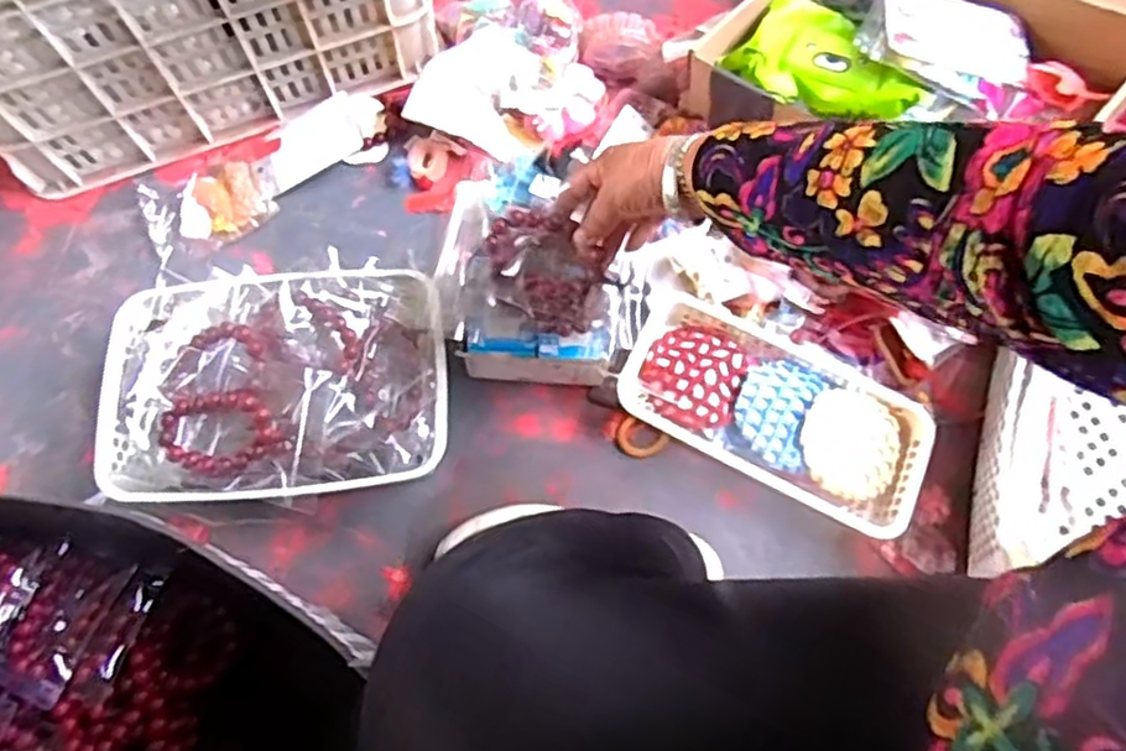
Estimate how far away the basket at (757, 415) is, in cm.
74.9
